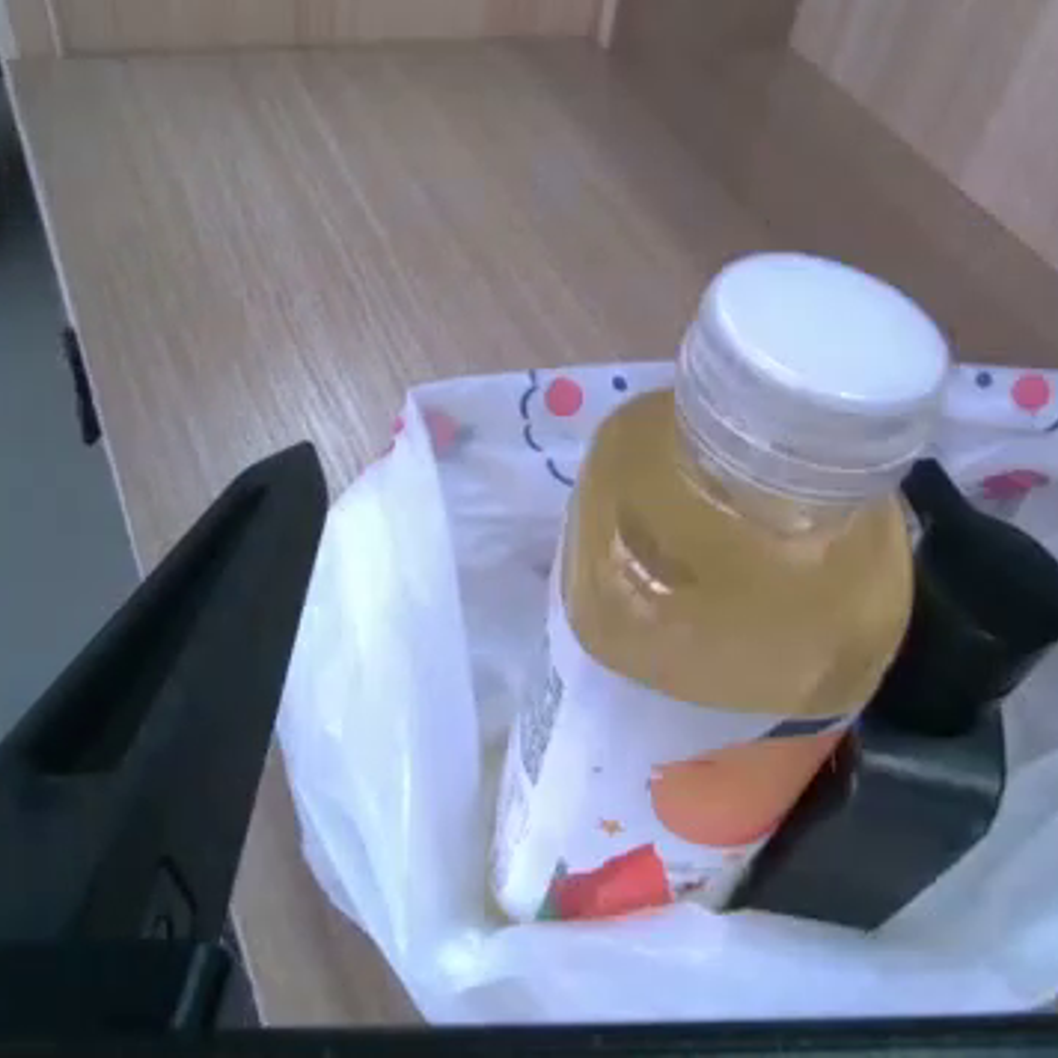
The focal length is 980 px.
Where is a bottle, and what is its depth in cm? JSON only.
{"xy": [729, 586], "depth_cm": 15.2}
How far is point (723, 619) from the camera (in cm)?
15.5
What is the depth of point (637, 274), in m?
0.480
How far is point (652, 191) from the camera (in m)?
0.541
